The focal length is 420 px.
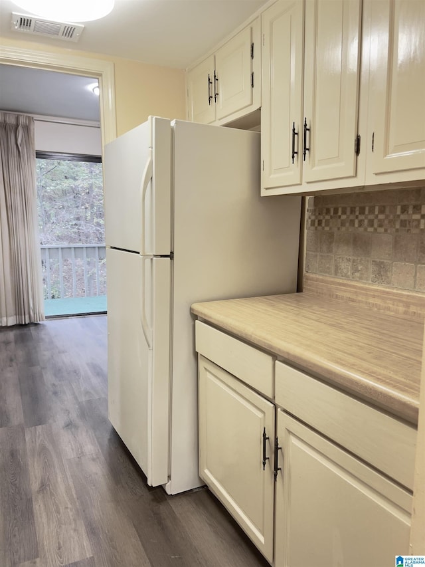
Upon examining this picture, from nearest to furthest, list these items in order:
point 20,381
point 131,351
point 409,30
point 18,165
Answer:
point 409,30
point 131,351
point 20,381
point 18,165

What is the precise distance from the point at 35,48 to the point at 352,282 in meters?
2.08

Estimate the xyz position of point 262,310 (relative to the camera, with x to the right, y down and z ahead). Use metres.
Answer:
(0.21, 0.11, 1.74)

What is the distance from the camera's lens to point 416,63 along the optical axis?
1213mm

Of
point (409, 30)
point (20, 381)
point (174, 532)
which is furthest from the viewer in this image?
point (20, 381)

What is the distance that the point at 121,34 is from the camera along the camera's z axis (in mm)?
2217

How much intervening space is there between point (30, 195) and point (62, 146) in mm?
808

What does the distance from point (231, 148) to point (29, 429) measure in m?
2.03

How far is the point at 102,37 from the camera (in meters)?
2.24

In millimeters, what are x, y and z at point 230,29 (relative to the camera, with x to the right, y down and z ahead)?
(89, -1277, 2135)

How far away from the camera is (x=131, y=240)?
1.98 m

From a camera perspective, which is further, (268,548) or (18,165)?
(18,165)

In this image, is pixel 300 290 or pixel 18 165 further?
pixel 18 165

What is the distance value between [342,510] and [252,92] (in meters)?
1.73

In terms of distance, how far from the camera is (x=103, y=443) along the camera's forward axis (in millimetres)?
2418

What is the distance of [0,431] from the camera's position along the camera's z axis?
2537 millimetres

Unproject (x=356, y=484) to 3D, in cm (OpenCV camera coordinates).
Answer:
(35, 50, 105)

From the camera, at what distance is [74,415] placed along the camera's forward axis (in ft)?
9.09

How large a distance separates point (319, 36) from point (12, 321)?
4.69m

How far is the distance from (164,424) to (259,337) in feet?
2.57

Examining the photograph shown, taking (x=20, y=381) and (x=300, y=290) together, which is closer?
(x=300, y=290)

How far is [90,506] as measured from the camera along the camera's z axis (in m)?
1.87

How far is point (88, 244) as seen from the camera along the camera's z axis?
5949 mm
